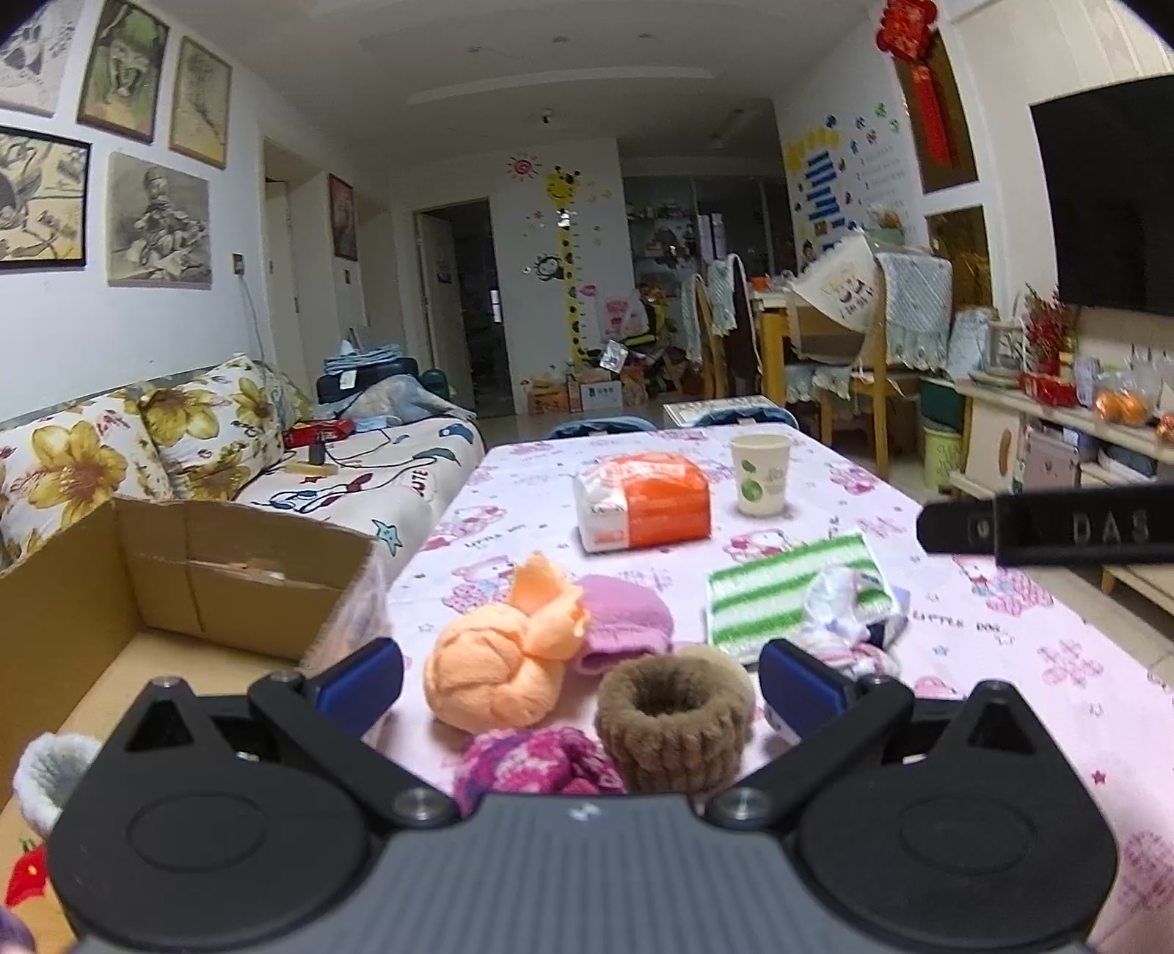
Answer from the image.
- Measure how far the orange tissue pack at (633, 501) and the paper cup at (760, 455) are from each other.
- 143 millimeters
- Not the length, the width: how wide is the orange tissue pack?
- 86 millimeters
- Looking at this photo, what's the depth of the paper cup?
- 518 millimeters
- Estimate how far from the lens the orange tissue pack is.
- 482 millimeters
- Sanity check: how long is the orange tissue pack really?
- 121 millimeters
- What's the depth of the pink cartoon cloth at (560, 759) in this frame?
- 197 millimeters
